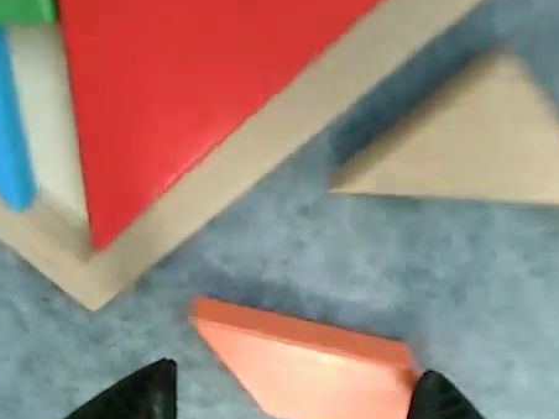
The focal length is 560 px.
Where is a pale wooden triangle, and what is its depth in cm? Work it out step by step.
Location: (476, 161)
Edges: (461, 198), (468, 65)
Apparent size = sqrt((468 - 461)^2 + (198 - 65)^2) = 133 px
Actual size ≈ 2.1 cm
Depth = focal length * actual size / apparent size = 560 * 2.1 / 133 = 8.8 cm
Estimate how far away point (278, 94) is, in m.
0.090
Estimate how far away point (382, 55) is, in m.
0.084
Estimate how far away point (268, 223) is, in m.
0.113
